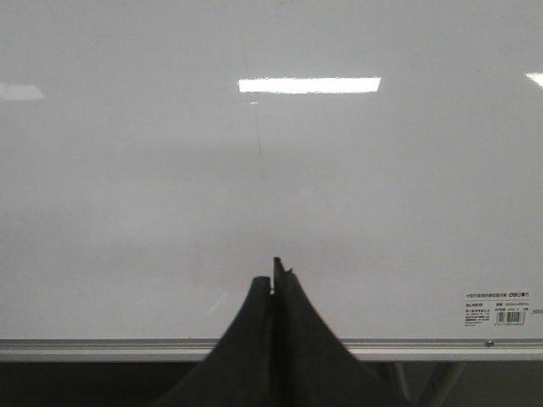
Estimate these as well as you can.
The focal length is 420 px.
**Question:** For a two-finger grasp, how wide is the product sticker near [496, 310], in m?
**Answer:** 0.026 metres

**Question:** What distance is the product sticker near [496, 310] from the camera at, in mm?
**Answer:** 315 millimetres

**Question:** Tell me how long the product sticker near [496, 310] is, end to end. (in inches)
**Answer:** 1.9 inches

